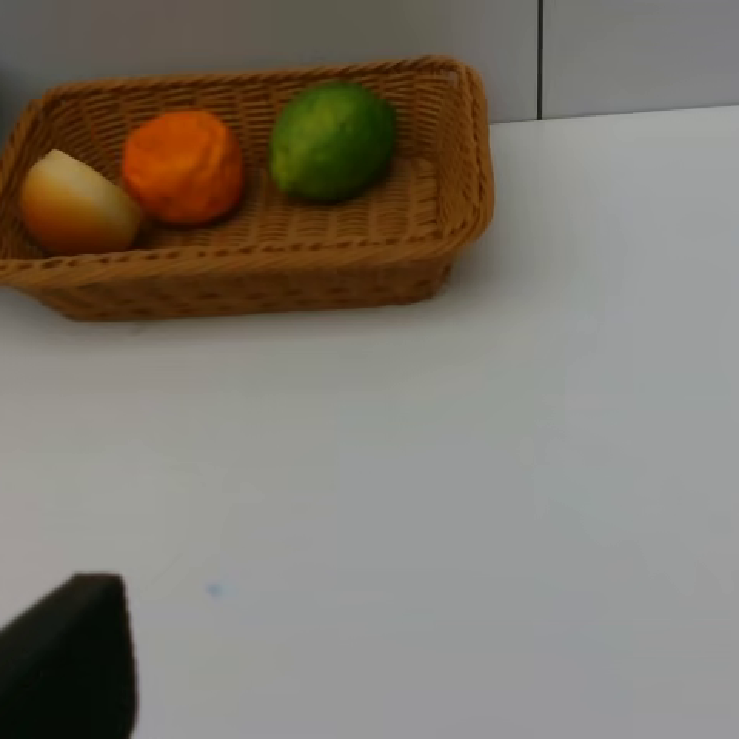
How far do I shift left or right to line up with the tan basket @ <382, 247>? About 30 mm left, I think.
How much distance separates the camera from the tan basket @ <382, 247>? Roughly 490 mm.
